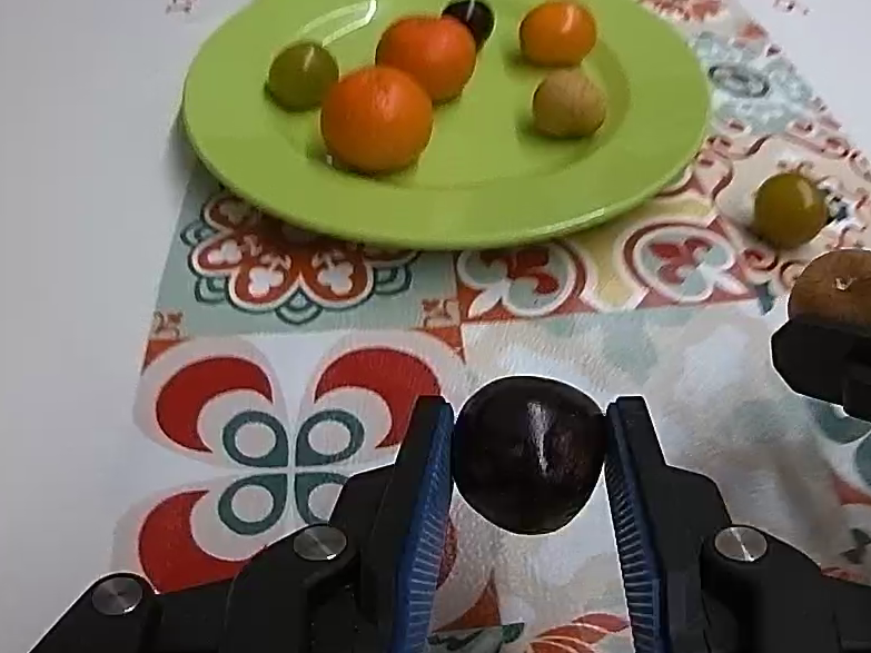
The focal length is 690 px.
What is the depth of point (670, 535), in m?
0.08
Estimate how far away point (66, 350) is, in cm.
18.2
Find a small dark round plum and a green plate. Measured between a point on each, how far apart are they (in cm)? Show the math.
Small dark round plum: pixel (526, 452), depth ≈ 10.8 cm
Green plate: pixel (490, 181), depth ≈ 24.4 cm
Difference in the image plane ≈ 5.7 cm
Depth difference = 24.4 − 10.8 = 13.6 cm
Straight-line distance = √(difference in the image plane² + depth difference²) = √(5.7² + 13.6²) = 14.7 cm
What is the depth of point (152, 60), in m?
0.30
